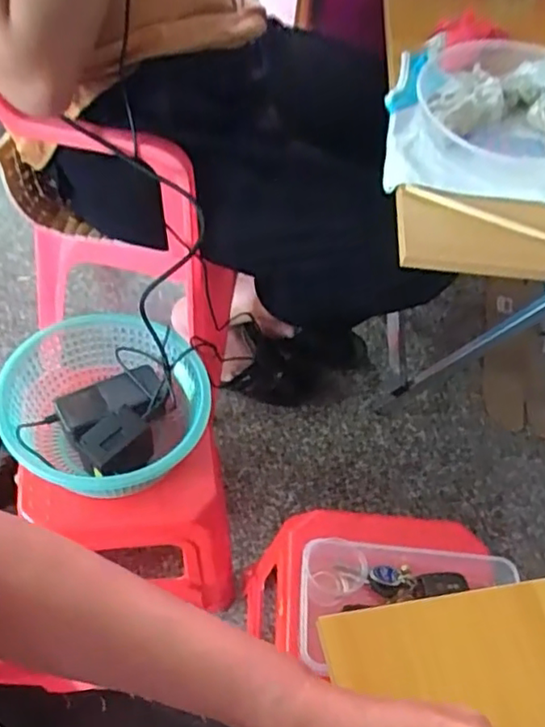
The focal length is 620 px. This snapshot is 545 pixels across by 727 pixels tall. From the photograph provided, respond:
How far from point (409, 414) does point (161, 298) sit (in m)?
0.536

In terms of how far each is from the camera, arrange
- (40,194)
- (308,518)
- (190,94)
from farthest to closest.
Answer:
(40,194)
(190,94)
(308,518)

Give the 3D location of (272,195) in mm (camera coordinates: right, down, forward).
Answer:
(-6, -207, 884)

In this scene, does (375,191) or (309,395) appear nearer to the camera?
(375,191)

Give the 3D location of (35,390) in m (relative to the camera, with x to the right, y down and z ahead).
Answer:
(-0.299, 0.037, 0.764)

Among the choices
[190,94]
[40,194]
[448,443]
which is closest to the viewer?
[190,94]

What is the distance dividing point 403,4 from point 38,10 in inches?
25.91

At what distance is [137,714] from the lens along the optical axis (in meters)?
0.426

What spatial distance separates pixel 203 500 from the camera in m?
0.720

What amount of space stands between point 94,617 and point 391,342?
1.119 metres

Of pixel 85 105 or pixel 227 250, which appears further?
pixel 227 250

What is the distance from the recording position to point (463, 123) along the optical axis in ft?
2.762

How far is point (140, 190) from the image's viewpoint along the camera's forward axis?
815 millimetres

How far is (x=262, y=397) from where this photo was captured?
1197 mm

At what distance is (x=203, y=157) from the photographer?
85.7 centimetres

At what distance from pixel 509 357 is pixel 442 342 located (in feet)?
0.443

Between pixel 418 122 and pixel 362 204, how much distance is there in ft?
0.401

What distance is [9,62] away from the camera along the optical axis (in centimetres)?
66.5

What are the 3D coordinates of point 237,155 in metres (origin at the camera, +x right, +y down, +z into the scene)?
(-0.051, -0.255, 0.878)

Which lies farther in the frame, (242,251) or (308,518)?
(242,251)

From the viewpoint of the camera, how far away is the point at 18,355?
746 mm

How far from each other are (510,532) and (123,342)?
0.743m

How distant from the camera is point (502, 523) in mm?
1096
